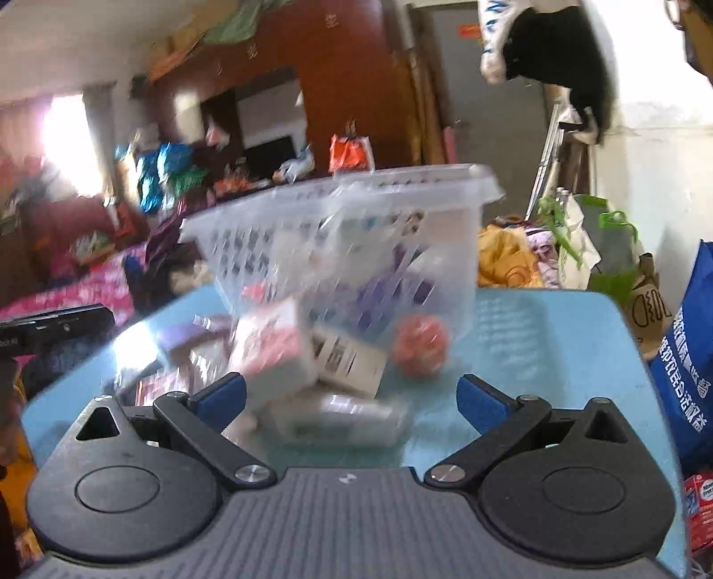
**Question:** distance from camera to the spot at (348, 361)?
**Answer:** 21.3 cm

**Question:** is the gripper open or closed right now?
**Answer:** open

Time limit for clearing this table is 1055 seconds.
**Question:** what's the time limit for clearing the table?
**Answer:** 1055 seconds

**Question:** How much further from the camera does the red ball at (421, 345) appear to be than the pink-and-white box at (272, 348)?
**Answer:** 3.9 cm

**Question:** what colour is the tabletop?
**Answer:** light blue

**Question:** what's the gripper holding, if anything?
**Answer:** nothing

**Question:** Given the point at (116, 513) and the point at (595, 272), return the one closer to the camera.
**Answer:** the point at (116, 513)

